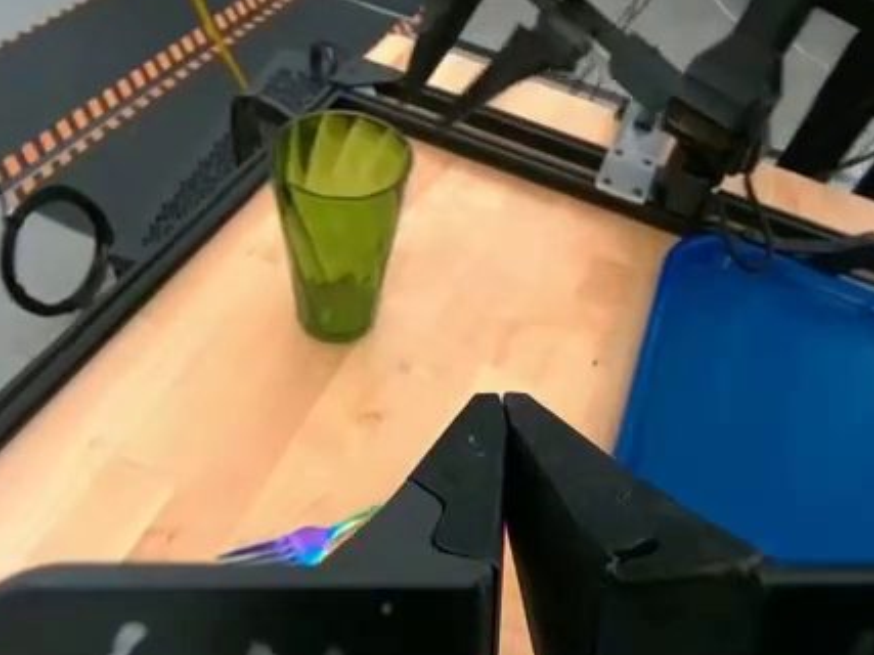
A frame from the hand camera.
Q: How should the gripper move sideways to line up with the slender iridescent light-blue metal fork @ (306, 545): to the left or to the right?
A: Left.
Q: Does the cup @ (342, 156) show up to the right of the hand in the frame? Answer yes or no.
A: No.
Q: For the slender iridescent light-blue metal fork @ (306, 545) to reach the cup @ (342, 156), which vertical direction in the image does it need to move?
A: Up.
